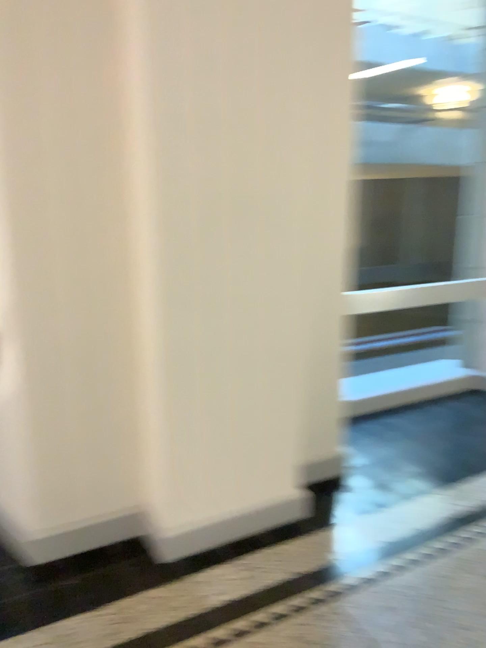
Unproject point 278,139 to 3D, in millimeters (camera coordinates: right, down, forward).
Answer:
(138, -735, 2172)

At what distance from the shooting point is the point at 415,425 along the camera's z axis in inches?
141

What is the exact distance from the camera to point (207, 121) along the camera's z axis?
2.01m

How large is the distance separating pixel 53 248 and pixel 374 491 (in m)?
1.94

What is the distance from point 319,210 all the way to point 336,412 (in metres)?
1.18

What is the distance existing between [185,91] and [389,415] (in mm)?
2617

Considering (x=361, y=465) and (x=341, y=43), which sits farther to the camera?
(x=361, y=465)

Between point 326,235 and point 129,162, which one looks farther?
point 326,235

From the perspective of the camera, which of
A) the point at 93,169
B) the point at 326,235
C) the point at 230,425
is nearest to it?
the point at 93,169

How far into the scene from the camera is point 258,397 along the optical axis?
2.37 meters

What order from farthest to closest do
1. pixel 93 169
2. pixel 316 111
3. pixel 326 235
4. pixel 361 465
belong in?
pixel 361 465, pixel 326 235, pixel 316 111, pixel 93 169

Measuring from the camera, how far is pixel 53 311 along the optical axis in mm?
2111

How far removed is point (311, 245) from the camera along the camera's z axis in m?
2.64

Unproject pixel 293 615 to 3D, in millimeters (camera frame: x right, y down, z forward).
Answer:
(179, 1056, 1949)

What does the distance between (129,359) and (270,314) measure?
0.64 m

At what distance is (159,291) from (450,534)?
1687mm

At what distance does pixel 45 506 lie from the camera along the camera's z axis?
225cm

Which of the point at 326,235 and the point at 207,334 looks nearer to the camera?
the point at 207,334

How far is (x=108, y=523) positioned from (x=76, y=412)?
0.54 meters

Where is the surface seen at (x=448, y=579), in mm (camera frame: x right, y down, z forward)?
(807, 1019, 2139)

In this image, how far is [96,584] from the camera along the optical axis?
211cm

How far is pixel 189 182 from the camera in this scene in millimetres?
2027

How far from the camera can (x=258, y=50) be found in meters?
2.05
